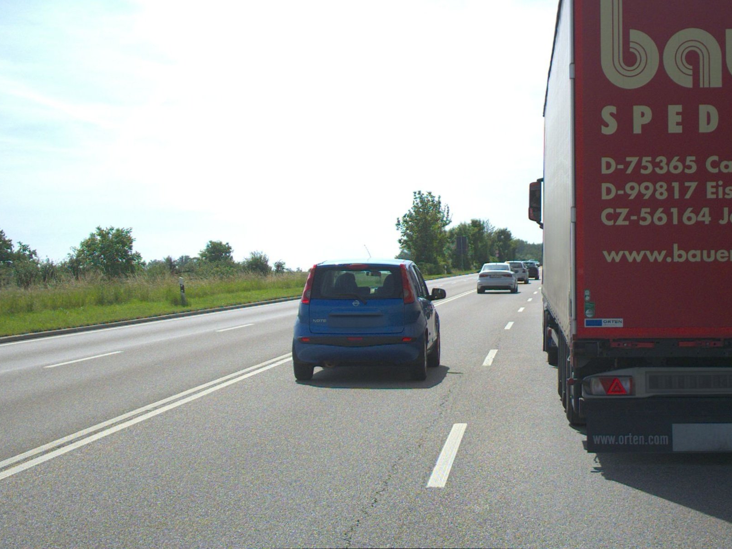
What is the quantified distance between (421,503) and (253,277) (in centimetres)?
5657

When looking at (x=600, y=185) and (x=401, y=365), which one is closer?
(x=600, y=185)

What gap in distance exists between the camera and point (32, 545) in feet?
28.2

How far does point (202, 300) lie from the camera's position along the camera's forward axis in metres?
48.8

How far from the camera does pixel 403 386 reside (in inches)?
749

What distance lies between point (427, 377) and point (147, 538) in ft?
32.5

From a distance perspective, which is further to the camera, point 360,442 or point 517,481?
point 360,442

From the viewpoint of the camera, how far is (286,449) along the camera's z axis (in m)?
12.8

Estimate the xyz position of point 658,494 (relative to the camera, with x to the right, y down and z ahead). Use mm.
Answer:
(1927, 1443, 10313)

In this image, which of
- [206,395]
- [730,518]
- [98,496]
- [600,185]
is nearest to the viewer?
[730,518]

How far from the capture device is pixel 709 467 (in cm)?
1131

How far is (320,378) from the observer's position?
66.3ft

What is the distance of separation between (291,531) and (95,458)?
3.67 metres

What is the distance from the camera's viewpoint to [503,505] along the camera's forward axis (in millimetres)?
9856

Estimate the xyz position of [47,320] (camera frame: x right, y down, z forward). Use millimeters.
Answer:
(-7158, 1040, 35375)

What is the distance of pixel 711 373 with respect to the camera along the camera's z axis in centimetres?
1296

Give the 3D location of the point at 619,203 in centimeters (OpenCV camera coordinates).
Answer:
(179, -49, 1102)

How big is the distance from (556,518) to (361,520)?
118cm

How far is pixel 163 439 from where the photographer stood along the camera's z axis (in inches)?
531

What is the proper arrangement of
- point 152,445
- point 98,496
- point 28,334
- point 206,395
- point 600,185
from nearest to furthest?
point 98,496 < point 600,185 < point 152,445 < point 206,395 < point 28,334

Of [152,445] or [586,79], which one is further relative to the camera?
[152,445]

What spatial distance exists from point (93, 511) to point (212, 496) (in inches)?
35.4

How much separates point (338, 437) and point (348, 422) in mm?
1136
